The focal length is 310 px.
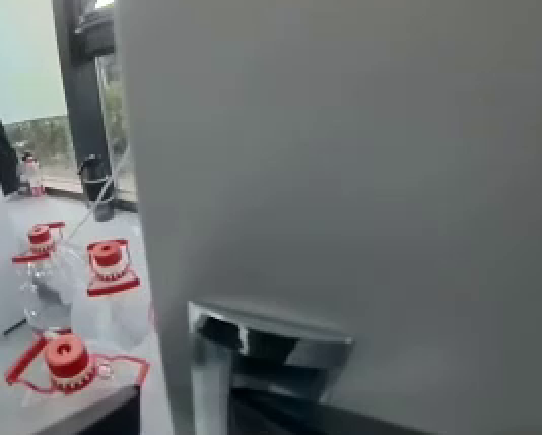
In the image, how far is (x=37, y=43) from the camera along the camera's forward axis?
0.98m

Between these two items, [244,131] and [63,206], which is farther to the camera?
[63,206]

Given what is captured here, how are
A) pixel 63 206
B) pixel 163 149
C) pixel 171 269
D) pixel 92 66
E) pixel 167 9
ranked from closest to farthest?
pixel 167 9
pixel 163 149
pixel 171 269
pixel 92 66
pixel 63 206

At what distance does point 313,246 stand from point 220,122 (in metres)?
0.04

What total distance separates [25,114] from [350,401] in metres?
1.73

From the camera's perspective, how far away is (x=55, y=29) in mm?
849

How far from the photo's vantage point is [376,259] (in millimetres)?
87

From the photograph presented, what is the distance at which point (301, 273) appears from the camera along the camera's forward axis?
0.10 m

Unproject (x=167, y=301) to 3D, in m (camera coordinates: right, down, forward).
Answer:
(-0.045, 0.038, 0.128)

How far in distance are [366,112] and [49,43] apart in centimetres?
145.7

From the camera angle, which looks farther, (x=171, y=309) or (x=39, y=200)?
(x=39, y=200)

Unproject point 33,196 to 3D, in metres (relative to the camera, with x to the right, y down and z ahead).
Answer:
(-1.148, -0.125, 1.206)

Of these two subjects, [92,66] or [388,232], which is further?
[92,66]

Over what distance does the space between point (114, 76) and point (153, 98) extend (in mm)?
1147

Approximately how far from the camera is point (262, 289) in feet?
0.34

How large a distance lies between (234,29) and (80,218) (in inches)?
48.03

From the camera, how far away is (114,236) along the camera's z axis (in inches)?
37.44

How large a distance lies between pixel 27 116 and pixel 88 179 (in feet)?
2.12

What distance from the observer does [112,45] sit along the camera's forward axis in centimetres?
88.3

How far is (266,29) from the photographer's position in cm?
7.1

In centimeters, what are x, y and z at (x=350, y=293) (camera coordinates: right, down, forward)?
(2.5, 2.3, 9.4)

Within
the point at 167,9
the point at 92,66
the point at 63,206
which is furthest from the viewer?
the point at 63,206

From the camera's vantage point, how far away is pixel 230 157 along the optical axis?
89 millimetres
